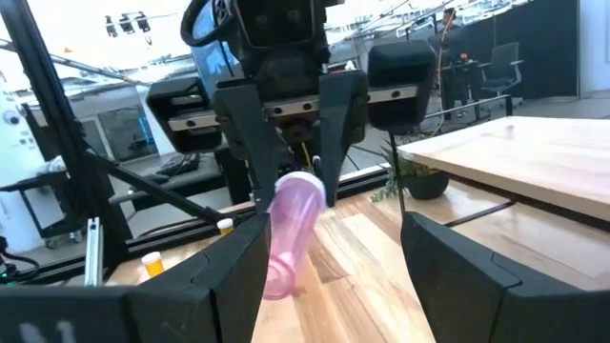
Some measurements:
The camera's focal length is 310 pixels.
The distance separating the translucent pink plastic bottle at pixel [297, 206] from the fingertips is 44 millimeters.
